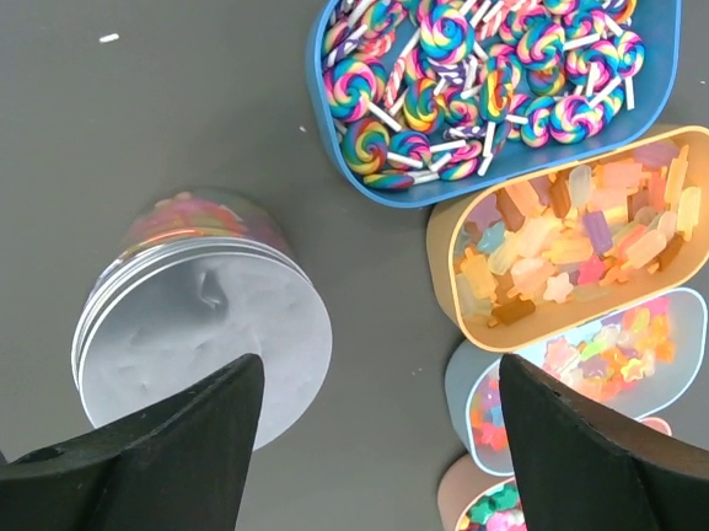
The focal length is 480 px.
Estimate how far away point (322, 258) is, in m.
0.274
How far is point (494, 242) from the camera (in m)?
0.287
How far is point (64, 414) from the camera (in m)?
0.262
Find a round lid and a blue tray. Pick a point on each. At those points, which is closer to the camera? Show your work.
Round lid: pixel (211, 307), depth ≈ 15.6 cm
Blue tray: pixel (656, 17), depth ≈ 24.7 cm
Compare the depths: 15.6 < 24.7
Closer to the camera: round lid
